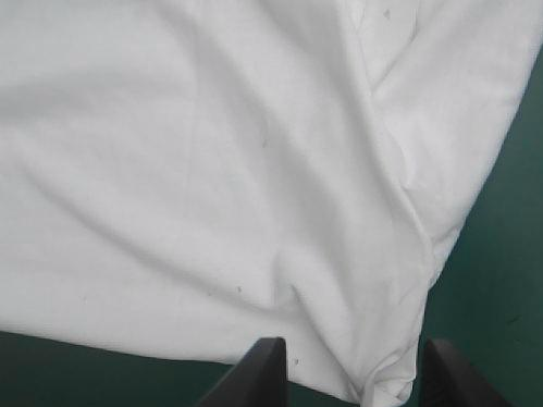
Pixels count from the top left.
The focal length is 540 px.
<question>In order to align with the cloth at x=231, y=173, should the arm translate left or right?</question>
<answer>left</answer>
<question>After a 23 centimeters push forward along its pointing axis, is the end effector still shy of the cloth at x=231, y=173? True or false?</question>
<answer>false</answer>
